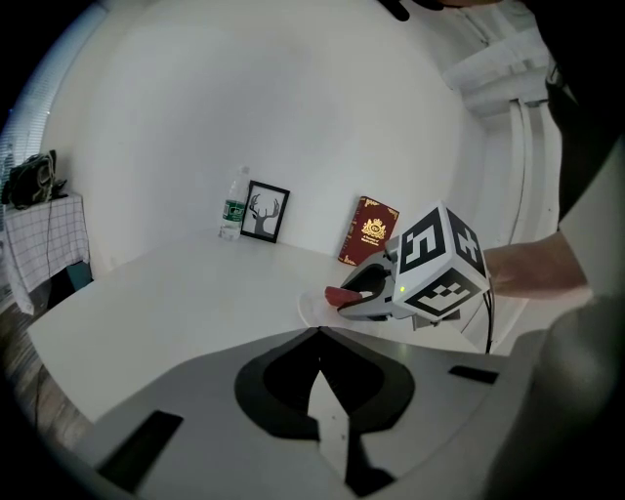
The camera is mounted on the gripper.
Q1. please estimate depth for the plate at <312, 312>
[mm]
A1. About 237 mm from the camera.

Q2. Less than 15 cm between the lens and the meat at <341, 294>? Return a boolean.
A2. False

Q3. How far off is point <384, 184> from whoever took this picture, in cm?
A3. That's 53.9 cm.

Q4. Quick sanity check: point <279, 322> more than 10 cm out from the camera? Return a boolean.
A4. True

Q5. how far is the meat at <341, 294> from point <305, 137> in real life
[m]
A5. About 0.538 m.

